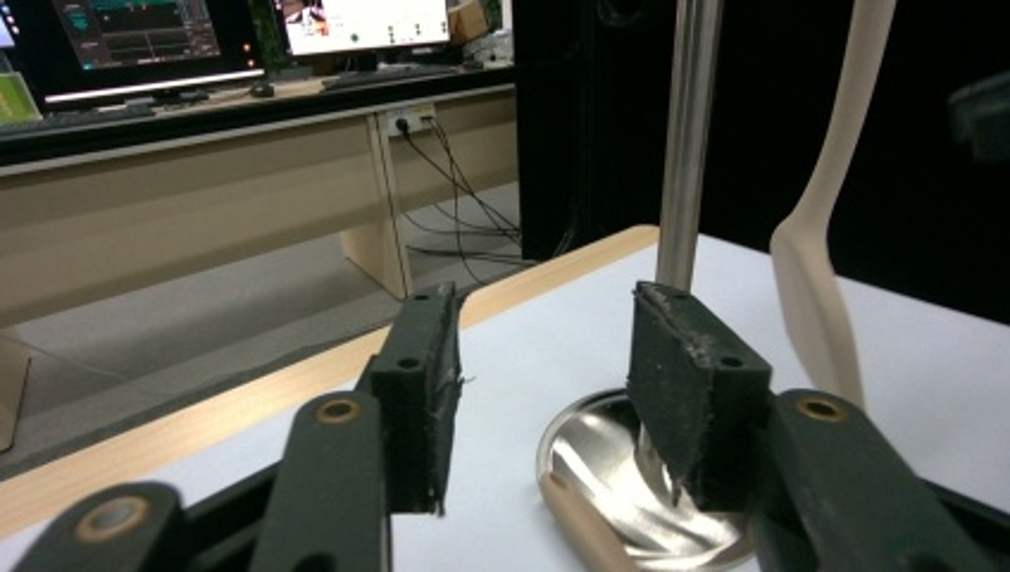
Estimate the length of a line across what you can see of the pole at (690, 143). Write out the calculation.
Physical size ≈ 1.6 cm
Endpoints: (668, 142), (706, 145)
Size in pixels = √((706 − 668)² + (145 − 142)²) = 38 px
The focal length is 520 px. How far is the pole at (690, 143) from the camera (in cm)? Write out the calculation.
Depth = focal length × physical size ÷ size in pixels = 520 × 1.6 ÷ 38 = 21.9 cm
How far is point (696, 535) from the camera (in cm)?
27.6
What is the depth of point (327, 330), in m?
1.712
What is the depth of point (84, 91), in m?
1.428
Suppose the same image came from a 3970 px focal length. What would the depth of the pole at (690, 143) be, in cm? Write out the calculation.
Depth = focal length × physical size ÷ size in pixels = 3970 × 1.6 ÷ 38 = 167.2 cm
